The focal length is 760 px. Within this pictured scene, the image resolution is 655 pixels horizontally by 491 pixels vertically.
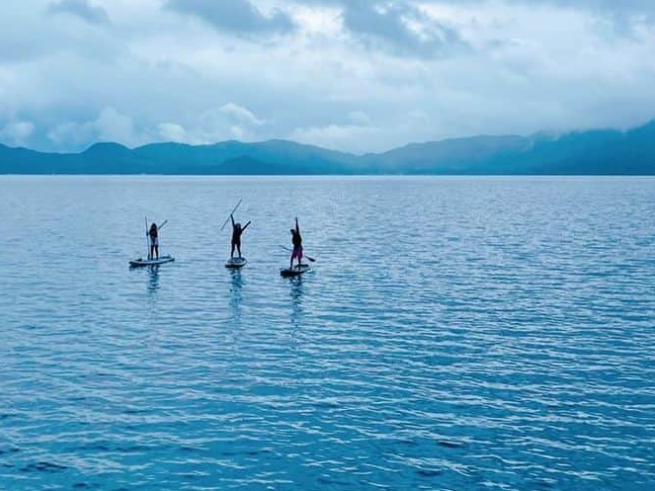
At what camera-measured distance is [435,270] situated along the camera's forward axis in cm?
6767

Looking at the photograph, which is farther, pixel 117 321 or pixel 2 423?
pixel 117 321

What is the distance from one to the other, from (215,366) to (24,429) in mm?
10614

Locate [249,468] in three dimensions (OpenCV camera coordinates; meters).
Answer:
(-2.38, 6.73, 23.27)

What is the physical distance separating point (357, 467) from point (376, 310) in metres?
25.3

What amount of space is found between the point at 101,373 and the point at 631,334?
91.3 feet

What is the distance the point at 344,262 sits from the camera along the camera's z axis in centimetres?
7362

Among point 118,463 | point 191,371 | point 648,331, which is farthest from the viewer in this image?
point 648,331

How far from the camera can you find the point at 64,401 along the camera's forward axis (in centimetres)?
2852

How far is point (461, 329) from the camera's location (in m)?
43.5

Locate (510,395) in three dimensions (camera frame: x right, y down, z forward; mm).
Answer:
(7085, 5875, 31283)

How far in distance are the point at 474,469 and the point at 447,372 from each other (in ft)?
34.5

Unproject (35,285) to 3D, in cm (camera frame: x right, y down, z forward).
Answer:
(-2207, 305, 5601)

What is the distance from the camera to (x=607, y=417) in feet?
94.6

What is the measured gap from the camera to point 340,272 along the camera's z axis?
218 feet

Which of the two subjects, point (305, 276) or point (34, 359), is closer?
point (34, 359)

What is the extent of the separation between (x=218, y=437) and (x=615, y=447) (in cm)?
1283

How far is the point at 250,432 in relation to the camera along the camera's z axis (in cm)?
2629

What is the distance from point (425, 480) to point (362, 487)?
1.93m

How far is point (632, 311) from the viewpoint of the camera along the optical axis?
49553 mm

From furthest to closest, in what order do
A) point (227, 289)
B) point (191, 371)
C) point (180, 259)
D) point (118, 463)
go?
point (180, 259)
point (227, 289)
point (191, 371)
point (118, 463)

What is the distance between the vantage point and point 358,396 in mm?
30486

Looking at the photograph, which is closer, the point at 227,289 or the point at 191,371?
the point at 191,371
